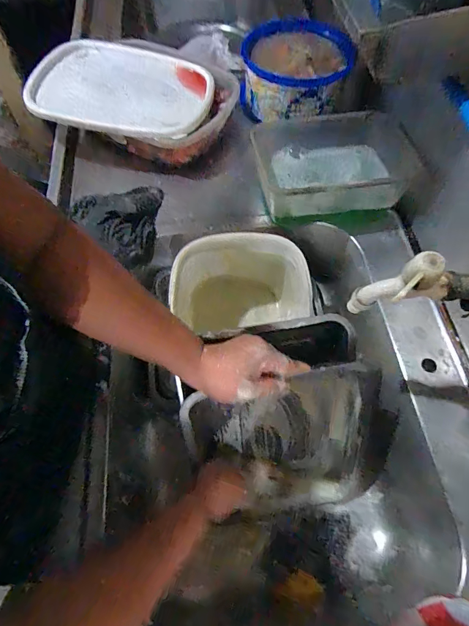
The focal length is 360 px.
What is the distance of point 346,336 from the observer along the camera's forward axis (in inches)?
19.64

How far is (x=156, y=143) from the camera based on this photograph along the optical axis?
63.8cm

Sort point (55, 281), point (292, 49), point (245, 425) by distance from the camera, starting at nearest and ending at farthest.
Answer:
point (55, 281) < point (245, 425) < point (292, 49)

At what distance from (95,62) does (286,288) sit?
595mm

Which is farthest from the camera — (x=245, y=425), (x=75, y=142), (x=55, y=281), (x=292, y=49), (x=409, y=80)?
(x=292, y=49)

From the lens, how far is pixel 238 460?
54.4 centimetres

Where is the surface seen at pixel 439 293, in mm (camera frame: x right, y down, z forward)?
(198, -19, 350)

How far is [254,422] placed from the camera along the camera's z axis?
0.54 m

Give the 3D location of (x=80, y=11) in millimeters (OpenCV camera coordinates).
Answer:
(-523, -1021, 1209)

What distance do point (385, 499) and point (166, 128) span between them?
0.74 m

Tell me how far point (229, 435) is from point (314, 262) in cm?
37.9

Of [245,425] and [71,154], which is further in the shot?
[71,154]

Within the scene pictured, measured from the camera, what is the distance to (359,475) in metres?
0.61

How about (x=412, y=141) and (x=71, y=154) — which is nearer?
(x=412, y=141)

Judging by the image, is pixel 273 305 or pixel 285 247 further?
pixel 273 305

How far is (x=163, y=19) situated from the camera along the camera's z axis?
1140mm

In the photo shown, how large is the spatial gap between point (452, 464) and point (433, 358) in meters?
0.15

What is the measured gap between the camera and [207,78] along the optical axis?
0.72 m

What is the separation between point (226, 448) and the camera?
1.770 ft

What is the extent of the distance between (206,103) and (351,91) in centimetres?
27.1

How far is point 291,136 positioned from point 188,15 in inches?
27.93

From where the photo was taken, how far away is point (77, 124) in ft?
2.08

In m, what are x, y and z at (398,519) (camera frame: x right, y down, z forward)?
(0.260, 0.328, 0.573)
